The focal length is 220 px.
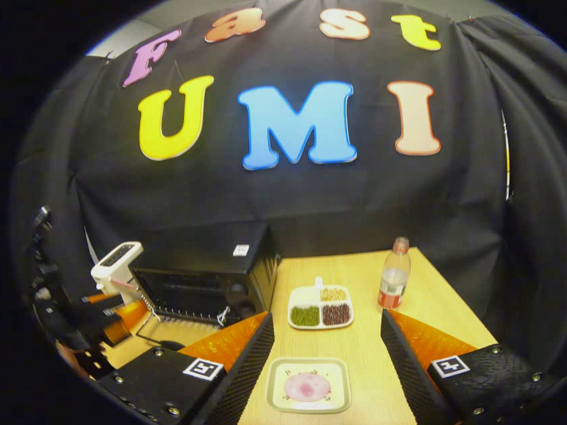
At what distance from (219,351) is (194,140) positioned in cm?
67.9

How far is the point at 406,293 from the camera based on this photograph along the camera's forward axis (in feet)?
1.526

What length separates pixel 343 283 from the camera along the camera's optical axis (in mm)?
570

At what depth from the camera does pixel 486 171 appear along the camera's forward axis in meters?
0.474

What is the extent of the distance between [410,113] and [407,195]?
301mm

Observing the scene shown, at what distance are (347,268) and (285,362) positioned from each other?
1.319ft

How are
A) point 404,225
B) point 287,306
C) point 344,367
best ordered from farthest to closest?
point 404,225
point 287,306
point 344,367

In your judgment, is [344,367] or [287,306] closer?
[344,367]

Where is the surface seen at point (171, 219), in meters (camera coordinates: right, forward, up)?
(-0.408, 0.699, -0.023)

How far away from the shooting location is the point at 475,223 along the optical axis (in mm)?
533

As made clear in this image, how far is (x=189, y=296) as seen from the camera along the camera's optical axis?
1.447 ft

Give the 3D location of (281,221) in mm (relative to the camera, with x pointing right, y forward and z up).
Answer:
(-7, 679, -34)

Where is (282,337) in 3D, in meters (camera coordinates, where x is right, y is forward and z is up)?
(-0.017, 0.403, -0.314)

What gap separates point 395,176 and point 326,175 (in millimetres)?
216

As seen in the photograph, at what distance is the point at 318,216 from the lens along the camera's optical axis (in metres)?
0.659

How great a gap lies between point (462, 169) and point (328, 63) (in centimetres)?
58.6

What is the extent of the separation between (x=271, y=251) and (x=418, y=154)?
559mm

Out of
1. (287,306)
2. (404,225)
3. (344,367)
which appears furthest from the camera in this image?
(404,225)

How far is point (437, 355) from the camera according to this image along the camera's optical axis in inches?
2.27

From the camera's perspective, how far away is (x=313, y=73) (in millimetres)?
512

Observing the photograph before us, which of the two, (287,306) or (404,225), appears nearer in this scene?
(287,306)

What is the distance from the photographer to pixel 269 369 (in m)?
0.310
